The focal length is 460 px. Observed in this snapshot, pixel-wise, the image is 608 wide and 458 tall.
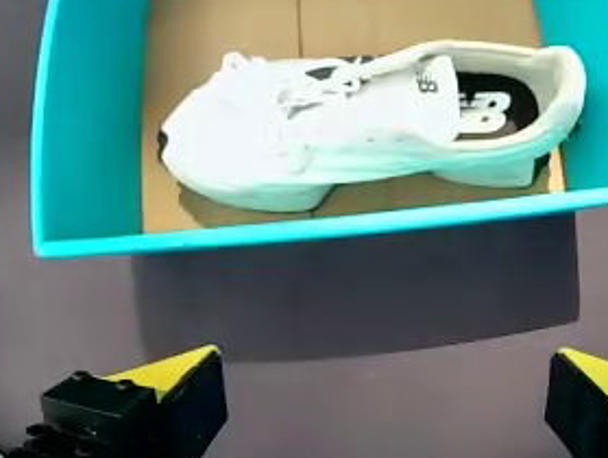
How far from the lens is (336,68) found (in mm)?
266

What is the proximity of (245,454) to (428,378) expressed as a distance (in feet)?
0.56

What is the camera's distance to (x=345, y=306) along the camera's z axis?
0.35m

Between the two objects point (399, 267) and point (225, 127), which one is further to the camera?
point (399, 267)

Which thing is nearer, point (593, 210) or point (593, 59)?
point (593, 59)

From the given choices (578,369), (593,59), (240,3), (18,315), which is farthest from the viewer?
(18,315)

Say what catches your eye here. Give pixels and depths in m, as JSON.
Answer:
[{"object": "white shoe", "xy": [358, 116], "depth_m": 0.258}]

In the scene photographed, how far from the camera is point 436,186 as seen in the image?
1.123 feet

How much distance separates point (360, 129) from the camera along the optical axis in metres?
0.25

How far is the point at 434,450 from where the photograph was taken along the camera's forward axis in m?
0.34

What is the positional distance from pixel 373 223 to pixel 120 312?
0.27 metres

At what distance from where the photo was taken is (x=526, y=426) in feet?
1.08

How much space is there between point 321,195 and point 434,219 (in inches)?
4.95

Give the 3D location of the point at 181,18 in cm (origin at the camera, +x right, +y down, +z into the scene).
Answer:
(-11.7, -18.4, 37.4)

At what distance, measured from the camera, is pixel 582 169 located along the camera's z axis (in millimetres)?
299

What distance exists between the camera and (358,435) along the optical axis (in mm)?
351

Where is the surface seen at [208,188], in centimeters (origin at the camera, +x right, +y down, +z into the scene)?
(-6.7, -2.7, 31.2)

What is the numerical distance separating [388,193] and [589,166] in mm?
156
